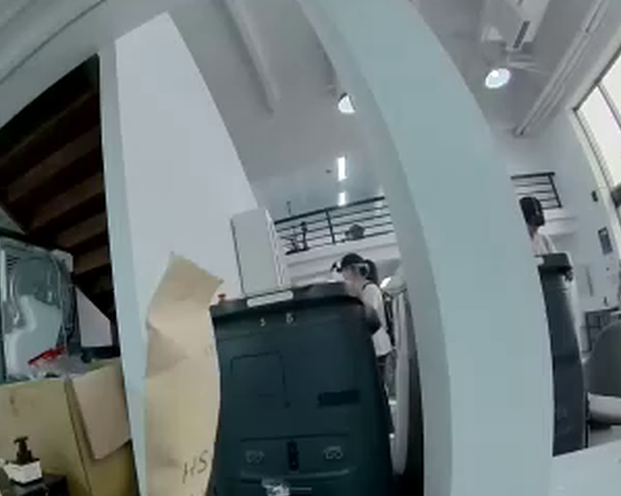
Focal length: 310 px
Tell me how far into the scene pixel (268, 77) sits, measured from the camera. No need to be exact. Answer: approx. 483 cm
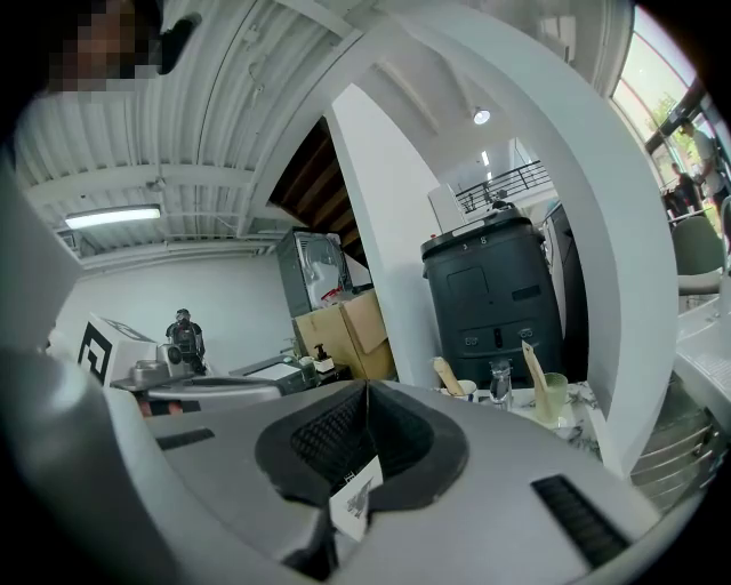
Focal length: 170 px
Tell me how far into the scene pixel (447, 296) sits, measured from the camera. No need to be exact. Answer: approx. 74 cm
